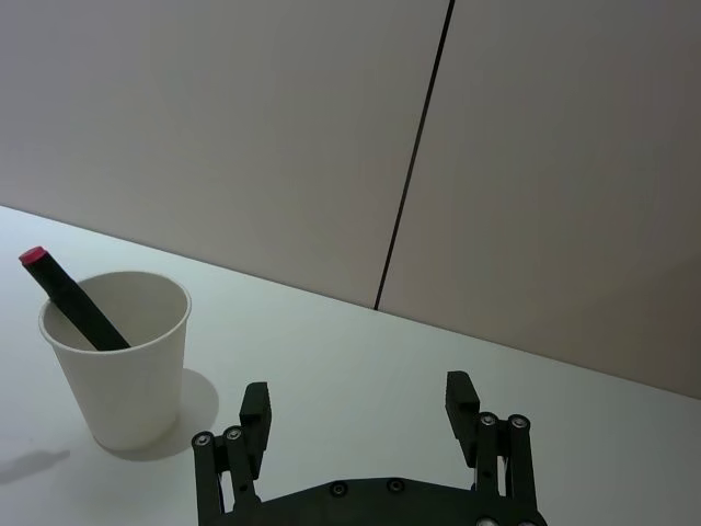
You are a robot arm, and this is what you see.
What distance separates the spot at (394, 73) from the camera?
Approximately 38.0 cm.

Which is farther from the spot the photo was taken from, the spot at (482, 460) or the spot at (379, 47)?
The spot at (379, 47), it's more distant.

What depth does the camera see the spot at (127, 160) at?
It's roughly 48.9 cm from the lens.

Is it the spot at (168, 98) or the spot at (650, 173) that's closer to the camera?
The spot at (650, 173) is nearer.

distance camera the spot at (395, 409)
39.7 cm, roughly.

